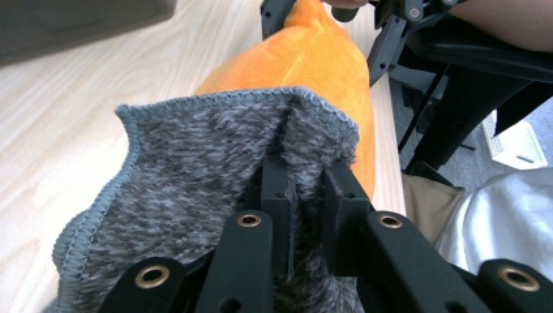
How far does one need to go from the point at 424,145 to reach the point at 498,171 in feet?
3.50

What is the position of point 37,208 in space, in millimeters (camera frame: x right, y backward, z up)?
(-145, -170, -31)

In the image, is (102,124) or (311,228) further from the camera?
(102,124)

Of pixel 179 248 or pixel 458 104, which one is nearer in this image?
pixel 179 248

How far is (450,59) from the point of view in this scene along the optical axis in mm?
319

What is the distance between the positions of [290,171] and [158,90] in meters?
0.20

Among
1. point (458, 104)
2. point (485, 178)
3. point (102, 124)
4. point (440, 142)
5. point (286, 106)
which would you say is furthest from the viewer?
point (485, 178)

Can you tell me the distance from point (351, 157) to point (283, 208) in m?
0.04

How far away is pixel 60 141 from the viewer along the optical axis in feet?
0.65

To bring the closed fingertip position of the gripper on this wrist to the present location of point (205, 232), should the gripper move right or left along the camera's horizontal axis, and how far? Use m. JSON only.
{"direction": "left", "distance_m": 0.034}

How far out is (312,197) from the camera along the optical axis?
0.09 metres

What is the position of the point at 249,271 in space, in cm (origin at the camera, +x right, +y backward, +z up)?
(-0.5, -5.4, -2.2)

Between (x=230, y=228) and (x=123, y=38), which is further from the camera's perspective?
(x=123, y=38)

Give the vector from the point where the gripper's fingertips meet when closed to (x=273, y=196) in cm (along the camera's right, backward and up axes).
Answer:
(-1.0, 3.6, -0.3)

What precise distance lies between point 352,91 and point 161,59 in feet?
0.68

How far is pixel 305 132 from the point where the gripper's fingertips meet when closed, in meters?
0.03

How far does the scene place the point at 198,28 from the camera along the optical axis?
1.019 feet

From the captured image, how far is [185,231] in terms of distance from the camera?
0.09m

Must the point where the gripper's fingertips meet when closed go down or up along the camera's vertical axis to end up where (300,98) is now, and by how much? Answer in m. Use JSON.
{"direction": "up", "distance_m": 0.026}

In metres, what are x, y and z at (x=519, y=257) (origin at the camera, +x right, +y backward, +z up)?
(0.231, -0.266, -0.096)

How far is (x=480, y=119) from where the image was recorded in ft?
1.45

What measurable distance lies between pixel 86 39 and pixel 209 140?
251mm

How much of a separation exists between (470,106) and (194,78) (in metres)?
0.40

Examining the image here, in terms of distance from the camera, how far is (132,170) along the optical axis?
9.5cm

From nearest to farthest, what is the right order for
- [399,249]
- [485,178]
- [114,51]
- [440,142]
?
[399,249], [114,51], [440,142], [485,178]

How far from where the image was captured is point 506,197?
320 mm

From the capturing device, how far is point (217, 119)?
0.303 ft
